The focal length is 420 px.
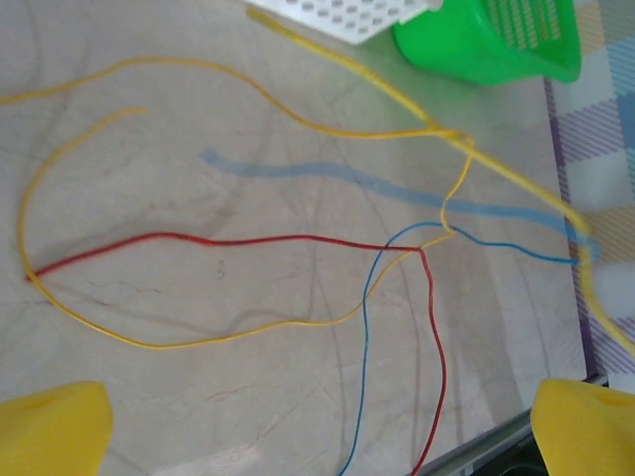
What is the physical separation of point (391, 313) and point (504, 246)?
22.9 centimetres

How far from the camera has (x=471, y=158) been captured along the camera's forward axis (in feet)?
1.56

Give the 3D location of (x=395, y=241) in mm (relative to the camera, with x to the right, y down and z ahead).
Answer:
(68, 3, 365)

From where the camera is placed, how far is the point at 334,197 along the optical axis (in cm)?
32.4

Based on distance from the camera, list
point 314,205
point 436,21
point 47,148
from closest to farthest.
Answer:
point 47,148 → point 314,205 → point 436,21

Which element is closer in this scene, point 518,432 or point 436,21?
point 436,21

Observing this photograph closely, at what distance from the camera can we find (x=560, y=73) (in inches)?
16.83

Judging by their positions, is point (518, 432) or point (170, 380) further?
point (518, 432)

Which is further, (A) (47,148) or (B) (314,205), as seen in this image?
(B) (314,205)

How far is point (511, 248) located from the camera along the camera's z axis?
0.51m

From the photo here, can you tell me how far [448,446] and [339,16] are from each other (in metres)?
0.37

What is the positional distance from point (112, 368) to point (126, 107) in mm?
138

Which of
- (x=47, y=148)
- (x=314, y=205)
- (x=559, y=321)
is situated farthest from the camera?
(x=559, y=321)

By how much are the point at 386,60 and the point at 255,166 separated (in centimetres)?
19.7

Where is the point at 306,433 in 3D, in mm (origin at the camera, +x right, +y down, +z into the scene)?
(-7, 129, 274)

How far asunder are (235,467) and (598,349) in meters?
0.67

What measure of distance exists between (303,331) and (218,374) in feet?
0.22

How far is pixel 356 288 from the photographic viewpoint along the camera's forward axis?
1.063ft

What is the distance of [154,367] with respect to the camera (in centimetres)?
21.8

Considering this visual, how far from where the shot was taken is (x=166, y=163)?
23.9 cm

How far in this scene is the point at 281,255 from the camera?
0.927 ft

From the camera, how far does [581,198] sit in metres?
0.70

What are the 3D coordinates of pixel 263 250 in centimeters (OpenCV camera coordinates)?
(-3.5, 0.8, 27.4)
